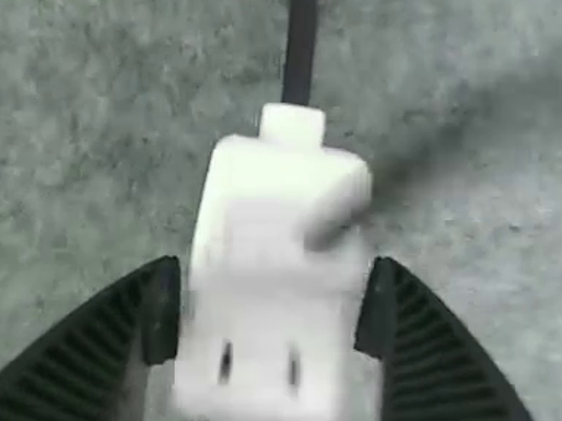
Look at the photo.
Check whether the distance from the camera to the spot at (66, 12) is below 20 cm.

Yes

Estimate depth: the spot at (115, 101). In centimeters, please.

13.2 cm

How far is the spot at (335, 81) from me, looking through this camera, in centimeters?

13.9 cm

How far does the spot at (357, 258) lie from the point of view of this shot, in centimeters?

12.9 cm

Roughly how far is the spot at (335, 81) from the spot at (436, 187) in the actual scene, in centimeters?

3.3 cm

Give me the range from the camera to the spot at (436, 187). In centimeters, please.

15.0 cm

